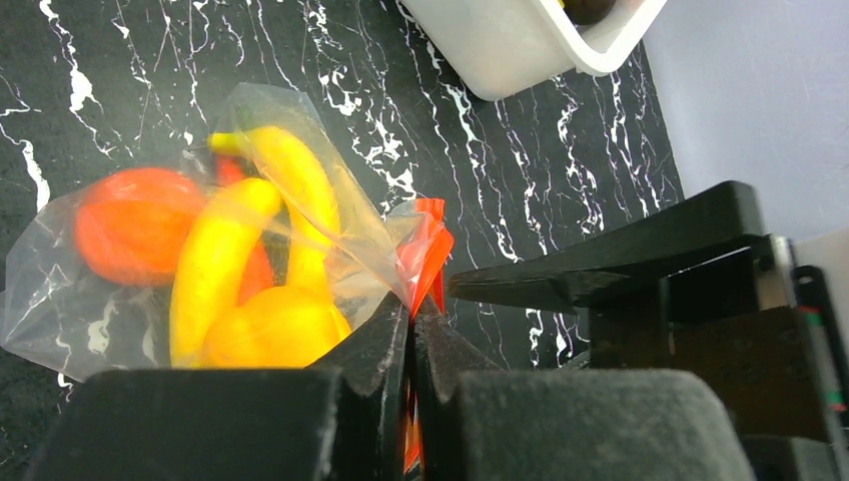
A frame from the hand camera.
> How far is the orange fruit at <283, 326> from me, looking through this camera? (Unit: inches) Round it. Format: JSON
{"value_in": 8}
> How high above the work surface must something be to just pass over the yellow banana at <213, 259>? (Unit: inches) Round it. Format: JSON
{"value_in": 4}
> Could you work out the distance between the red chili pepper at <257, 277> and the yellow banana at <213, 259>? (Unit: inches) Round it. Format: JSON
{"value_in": 1}
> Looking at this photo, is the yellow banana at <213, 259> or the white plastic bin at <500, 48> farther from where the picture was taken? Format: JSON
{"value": "white plastic bin"}
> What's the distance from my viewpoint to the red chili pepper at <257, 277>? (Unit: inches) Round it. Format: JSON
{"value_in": 9}
